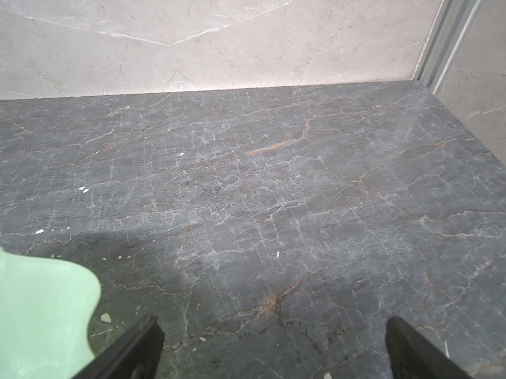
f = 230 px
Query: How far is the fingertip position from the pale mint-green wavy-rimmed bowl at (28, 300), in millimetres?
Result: It's 145 mm.
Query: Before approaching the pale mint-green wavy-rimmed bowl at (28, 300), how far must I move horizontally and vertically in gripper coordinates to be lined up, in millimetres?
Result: The gripper should go 140 mm left and 23 mm down.
